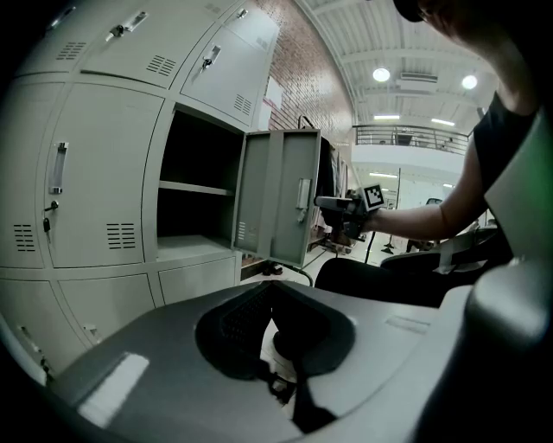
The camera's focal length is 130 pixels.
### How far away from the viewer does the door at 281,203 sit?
15.1 in

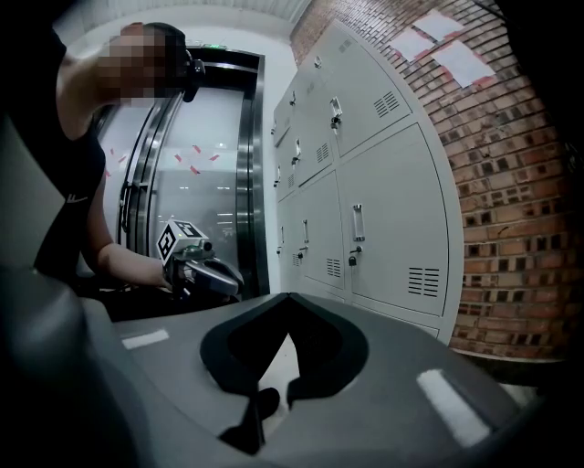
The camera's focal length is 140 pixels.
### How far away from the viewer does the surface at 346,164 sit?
16.5 in

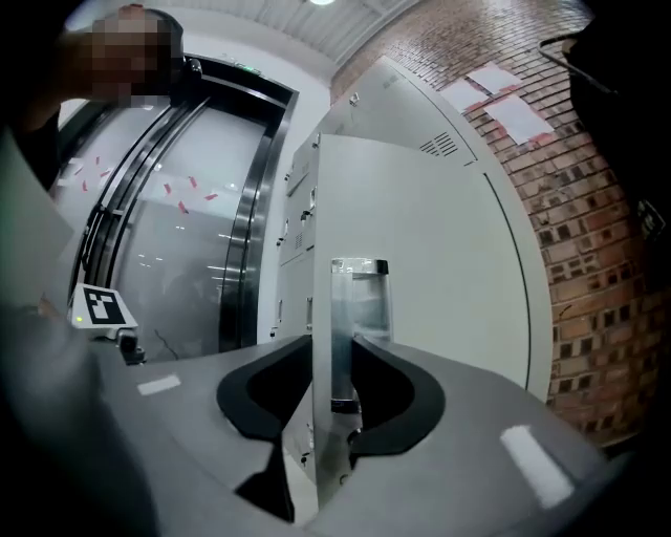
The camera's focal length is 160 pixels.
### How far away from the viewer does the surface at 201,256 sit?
26.4 in

